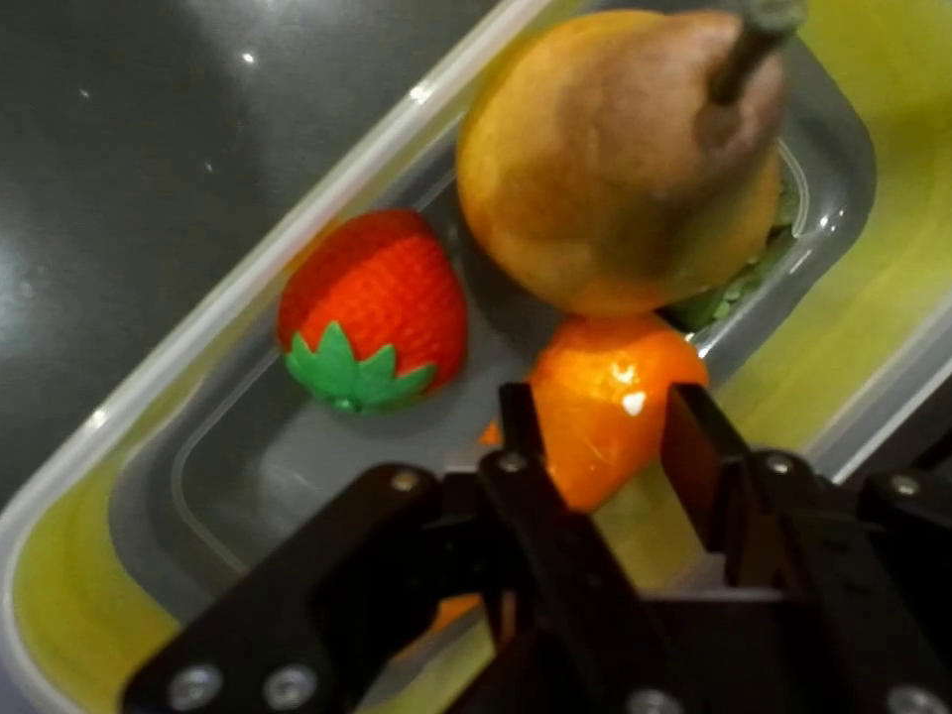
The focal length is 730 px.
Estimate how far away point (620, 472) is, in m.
0.17
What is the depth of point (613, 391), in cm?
17.0
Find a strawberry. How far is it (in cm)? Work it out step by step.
Location: (370, 325)
Edges: (286, 358), (454, 274)
Span in pixels = sqrt((454 - 286)^2 + (358 - 274)^2) = 188 px
Real span: about 4.2 cm
Depth = focal length * real span / span in pixels = 730 * 4.2 / 188 = 16.3 cm
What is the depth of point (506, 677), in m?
0.08
